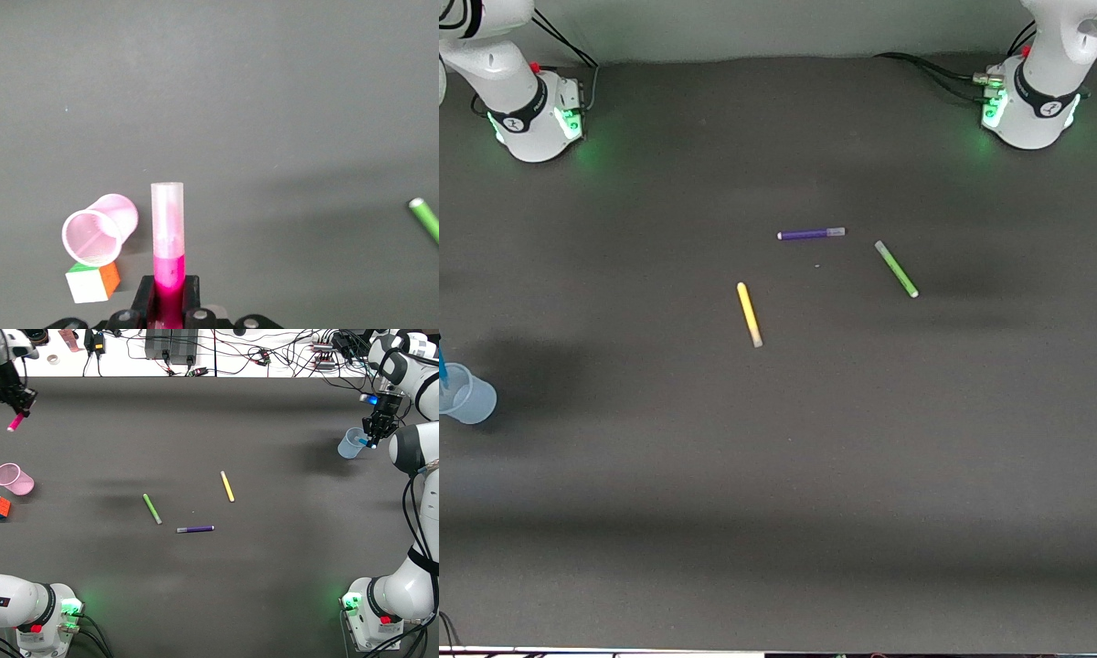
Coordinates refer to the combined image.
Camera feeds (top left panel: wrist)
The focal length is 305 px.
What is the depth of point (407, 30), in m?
0.397
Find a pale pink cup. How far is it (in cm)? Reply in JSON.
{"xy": [98, 228], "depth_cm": 49.8}
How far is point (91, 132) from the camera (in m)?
0.493
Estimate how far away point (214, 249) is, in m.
0.521
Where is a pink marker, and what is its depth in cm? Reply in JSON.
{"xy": [168, 235], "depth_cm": 14.2}
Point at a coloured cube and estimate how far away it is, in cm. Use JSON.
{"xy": [93, 282], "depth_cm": 48.1}
